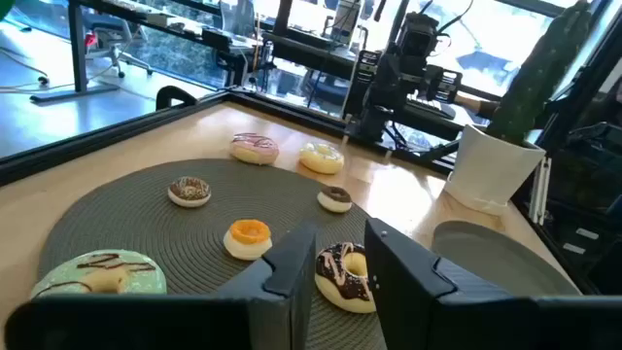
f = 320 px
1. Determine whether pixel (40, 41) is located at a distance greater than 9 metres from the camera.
no
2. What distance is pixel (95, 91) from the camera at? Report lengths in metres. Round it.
3.2
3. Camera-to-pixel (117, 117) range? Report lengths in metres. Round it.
2.8
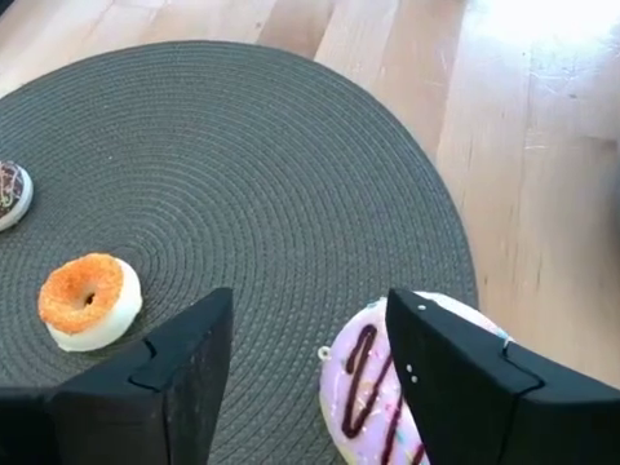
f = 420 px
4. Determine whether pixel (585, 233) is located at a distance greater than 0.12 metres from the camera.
yes
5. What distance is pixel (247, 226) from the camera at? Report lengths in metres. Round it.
0.2
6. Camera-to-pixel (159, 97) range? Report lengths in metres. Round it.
0.3
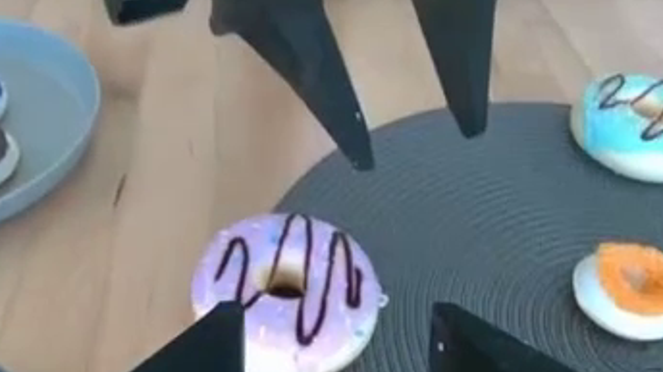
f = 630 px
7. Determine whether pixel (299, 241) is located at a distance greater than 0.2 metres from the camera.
yes
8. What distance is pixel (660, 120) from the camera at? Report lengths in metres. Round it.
0.4
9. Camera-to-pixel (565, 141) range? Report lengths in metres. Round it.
0.4
